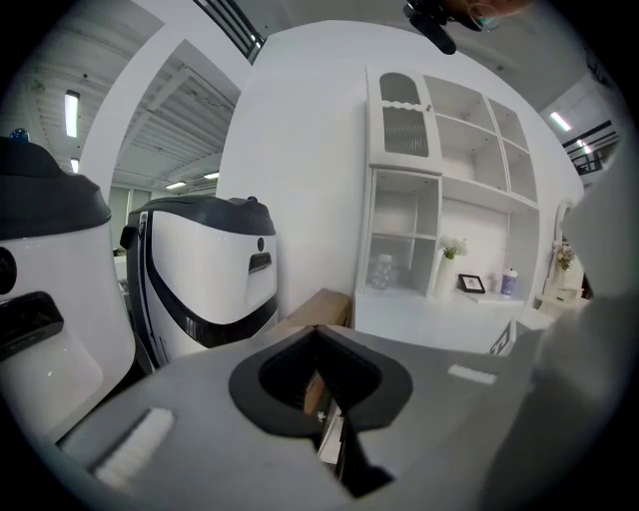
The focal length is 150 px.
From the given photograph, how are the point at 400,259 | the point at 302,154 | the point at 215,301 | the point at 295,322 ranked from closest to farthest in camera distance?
the point at 215,301 → the point at 295,322 → the point at 400,259 → the point at 302,154

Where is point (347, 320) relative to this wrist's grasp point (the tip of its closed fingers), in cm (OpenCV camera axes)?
(13.4, 25.3, 53.2)

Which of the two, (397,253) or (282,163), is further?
(282,163)

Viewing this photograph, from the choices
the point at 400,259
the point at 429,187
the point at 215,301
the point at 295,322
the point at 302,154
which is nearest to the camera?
the point at 215,301

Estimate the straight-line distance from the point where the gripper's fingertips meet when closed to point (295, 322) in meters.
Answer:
0.39

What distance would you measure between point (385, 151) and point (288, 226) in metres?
0.64

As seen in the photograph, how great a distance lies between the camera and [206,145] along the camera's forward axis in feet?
6.97

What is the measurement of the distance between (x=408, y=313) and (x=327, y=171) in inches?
31.28

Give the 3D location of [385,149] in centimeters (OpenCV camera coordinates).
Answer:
(27.1, -40.8, 48.9)

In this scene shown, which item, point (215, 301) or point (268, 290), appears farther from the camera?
point (268, 290)

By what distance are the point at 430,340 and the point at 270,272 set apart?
620 millimetres

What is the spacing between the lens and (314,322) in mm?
471

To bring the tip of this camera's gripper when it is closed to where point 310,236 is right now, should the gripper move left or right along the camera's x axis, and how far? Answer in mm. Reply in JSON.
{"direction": "left", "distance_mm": 45}

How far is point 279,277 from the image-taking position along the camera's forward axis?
936 millimetres

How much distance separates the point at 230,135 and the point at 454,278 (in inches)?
76.03

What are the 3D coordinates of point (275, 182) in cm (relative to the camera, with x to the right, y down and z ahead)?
(-26.5, -45.6, 89.2)

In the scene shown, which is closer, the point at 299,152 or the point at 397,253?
the point at 397,253

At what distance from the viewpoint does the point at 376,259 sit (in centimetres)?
59.3

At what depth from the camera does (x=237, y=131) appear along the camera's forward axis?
967 mm

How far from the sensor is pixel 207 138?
1.91 m

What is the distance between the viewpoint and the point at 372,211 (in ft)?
1.78

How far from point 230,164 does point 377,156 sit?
1099mm

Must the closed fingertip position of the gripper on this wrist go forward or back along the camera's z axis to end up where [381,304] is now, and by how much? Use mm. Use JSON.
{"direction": "forward", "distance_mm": 353}

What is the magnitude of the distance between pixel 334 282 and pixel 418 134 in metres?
0.82

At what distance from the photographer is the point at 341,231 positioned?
801mm

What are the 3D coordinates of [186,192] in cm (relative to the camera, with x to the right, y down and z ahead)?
(-439.2, -207.2, 393.3)

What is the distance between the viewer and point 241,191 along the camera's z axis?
0.97 meters
